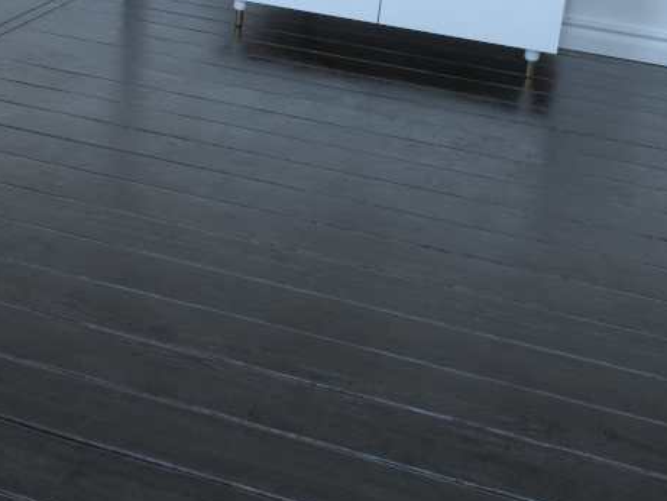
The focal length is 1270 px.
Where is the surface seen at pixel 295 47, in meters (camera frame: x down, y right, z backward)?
(-0.70, -0.12, -4.40)

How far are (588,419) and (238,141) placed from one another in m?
1.39

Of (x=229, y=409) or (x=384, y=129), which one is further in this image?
(x=384, y=129)

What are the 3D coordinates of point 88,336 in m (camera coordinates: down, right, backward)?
(0.16, -0.46, -2.47)

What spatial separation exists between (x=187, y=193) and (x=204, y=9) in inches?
69.3

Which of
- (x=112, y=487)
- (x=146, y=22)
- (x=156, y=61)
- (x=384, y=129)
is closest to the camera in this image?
(x=112, y=487)

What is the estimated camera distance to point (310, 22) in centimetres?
472

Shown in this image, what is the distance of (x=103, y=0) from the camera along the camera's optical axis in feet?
15.3

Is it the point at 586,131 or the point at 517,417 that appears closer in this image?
the point at 517,417

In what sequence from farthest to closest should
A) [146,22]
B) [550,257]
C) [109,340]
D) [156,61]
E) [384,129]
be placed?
1. [146,22]
2. [156,61]
3. [384,129]
4. [550,257]
5. [109,340]

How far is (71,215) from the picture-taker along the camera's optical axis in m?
2.94

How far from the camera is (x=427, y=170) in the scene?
3478 millimetres

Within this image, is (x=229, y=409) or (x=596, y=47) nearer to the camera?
(x=229, y=409)

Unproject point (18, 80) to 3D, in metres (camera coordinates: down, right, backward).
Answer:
(-0.49, -0.94, -3.74)

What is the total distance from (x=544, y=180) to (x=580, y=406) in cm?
113

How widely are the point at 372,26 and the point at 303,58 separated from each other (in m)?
0.57

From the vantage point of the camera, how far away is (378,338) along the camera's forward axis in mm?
2614

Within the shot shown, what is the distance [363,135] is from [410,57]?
87cm

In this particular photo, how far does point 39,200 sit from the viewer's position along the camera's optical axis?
2988 mm

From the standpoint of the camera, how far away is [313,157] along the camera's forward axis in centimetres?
346

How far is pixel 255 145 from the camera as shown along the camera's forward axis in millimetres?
3486

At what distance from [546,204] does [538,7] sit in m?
1.08

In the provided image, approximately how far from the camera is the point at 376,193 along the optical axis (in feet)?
10.8
